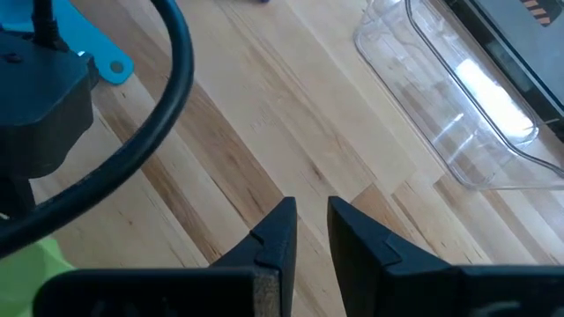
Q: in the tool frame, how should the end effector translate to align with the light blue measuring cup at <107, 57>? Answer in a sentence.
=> The planar move that aligns the end effector with the light blue measuring cup at <107, 57> is 0.171 metres to the left and 0.052 metres up.
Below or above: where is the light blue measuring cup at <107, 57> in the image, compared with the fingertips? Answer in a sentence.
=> The light blue measuring cup at <107, 57> appears above the fingertips in the image.
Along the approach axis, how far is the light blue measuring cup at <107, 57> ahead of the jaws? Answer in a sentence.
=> The fingertips would draw even with the light blue measuring cup at <107, 57> after a forward move of 0.174 metres.
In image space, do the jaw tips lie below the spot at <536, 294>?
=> No.
